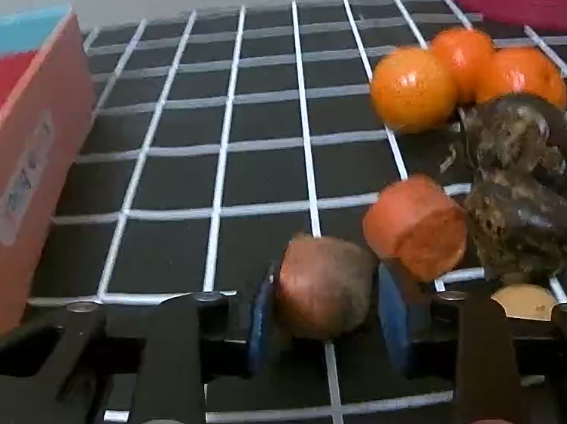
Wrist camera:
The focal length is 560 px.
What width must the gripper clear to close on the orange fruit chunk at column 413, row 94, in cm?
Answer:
3.9 centimetres
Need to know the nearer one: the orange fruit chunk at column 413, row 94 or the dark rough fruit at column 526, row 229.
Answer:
the dark rough fruit
